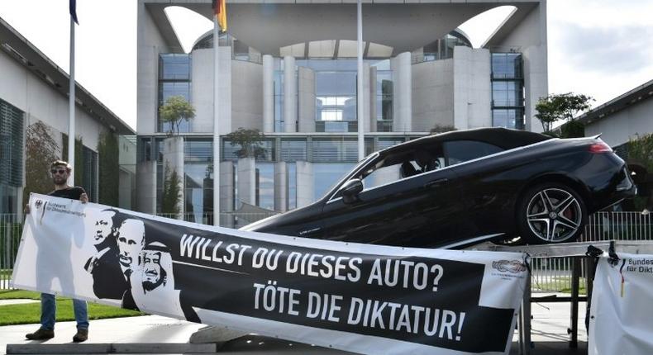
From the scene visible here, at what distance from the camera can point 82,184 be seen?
4988 cm

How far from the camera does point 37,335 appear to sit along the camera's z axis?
8664 mm

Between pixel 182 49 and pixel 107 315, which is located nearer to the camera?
pixel 107 315

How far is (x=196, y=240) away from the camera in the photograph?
23.0ft

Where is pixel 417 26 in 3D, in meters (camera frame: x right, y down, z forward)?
(7.73, -12.96, 60.59)

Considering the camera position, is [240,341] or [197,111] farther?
[197,111]

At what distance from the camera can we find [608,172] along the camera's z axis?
7.69 meters

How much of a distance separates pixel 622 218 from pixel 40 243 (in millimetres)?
25676

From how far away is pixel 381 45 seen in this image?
65.2 metres

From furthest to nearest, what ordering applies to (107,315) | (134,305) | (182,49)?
(182,49), (107,315), (134,305)

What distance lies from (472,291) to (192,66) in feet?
172

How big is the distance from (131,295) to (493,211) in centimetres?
387

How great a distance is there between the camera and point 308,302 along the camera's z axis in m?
6.63

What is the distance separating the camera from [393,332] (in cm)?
636

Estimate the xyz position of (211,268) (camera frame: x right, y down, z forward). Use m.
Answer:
(-1.13, 0.89, 6.95)

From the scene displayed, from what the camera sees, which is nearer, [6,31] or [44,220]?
[44,220]

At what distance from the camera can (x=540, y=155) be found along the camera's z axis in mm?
7695

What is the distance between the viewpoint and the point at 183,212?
50.5 m

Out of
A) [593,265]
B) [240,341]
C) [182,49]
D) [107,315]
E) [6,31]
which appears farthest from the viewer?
[182,49]

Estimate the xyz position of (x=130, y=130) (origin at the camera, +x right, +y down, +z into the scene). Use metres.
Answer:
(-16.68, -4.04, 60.25)

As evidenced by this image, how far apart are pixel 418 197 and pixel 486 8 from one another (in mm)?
53360

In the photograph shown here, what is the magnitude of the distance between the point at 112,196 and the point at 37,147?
12.8 metres

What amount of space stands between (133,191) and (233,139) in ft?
41.5
